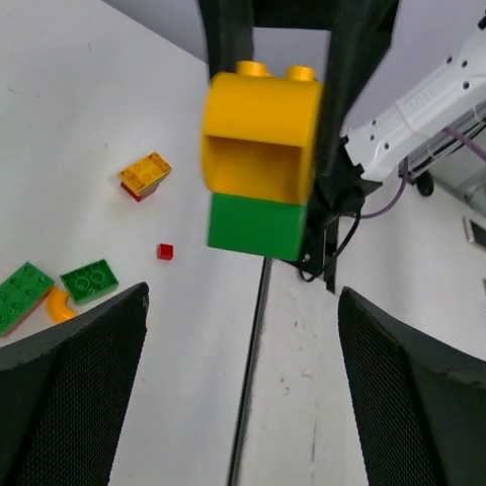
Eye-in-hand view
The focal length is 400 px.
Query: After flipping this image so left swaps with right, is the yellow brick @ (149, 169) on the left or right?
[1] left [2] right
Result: 2
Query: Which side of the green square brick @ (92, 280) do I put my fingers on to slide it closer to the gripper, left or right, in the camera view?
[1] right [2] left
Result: 2
